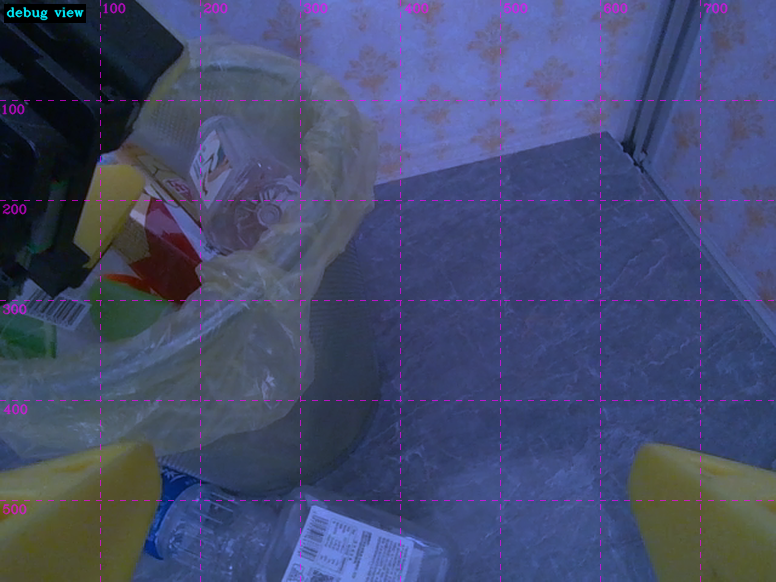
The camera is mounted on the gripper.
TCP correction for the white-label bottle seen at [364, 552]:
left 21 millimeters, down 251 millimeters
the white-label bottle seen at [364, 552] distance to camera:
343 millimeters
